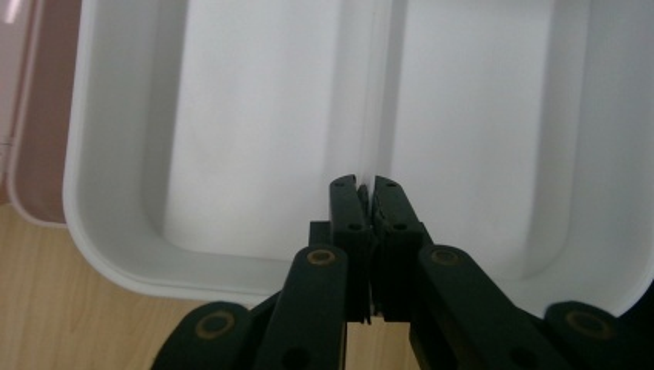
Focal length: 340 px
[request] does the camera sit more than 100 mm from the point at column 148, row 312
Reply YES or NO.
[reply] YES
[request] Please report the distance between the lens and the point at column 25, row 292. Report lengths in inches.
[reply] It's roughly 12.1 in from the lens.
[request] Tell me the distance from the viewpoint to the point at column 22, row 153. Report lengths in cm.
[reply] Somewhere near 19.5 cm.
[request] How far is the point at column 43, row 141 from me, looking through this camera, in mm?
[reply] That's 203 mm.
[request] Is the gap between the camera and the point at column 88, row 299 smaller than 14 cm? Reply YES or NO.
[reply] NO
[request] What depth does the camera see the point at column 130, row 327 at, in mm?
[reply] That's 301 mm.
